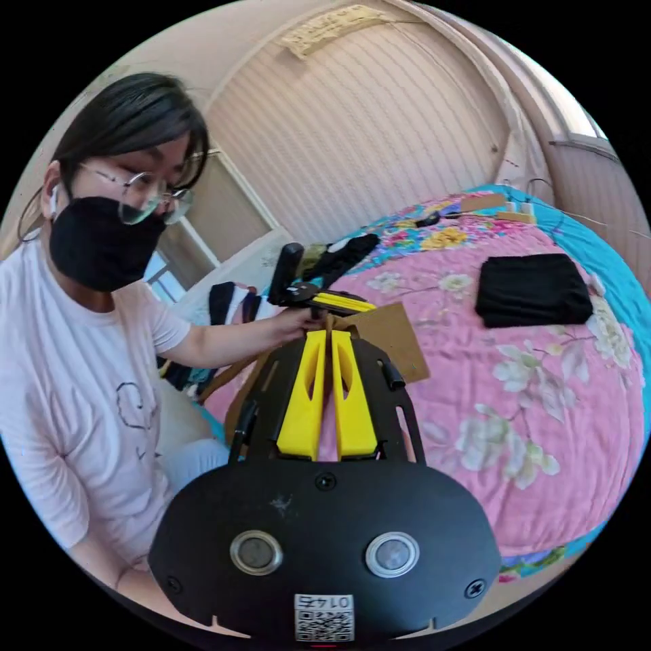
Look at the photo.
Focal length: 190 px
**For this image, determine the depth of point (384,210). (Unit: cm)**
146.5 cm

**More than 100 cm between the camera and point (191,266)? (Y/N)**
Y

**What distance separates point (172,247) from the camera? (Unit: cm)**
283.6 cm

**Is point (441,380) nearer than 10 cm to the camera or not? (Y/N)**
N

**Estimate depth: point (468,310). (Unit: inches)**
14.5 in

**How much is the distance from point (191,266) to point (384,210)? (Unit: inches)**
138.4 in

